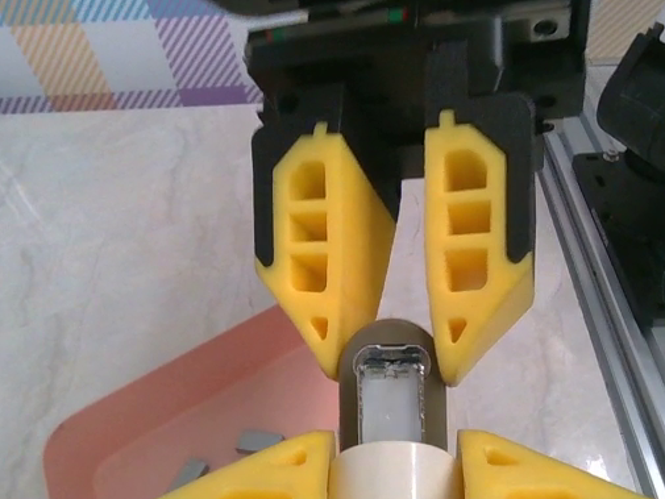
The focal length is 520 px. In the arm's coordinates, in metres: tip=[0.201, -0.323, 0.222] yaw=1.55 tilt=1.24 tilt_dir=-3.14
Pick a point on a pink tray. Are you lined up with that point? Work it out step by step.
Pink tray: at (120, 450)
Going straight down, the gripper lands: below the picture
Gap right in the picture ≈ -0.180 m
Gap up in the picture ≈ 0.102 m
Picture right, in the arm's axes = (cos(yaw), sin(yaw)) = (cos(1.55), sin(1.55)) = (0.021, 1.000)
Picture up, in the arm's axes = (-sin(yaw), cos(yaw)) = (-1.000, 0.021)
Move = gap right × picture right + gap up × picture up = -0.180 × (0.021, 1.000) + 0.102 × (-1.000, 0.021) = (-0.106, -0.178) m
New position = tip + move = (0.201, -0.323) + (-0.106, -0.178) = (0.095, -0.501) m
Distance to move = √((-0.106)² + (-0.178)²) = 0.207 m
Lined up (within 0.02 m)? 0.207 ≥ 0.02, so no
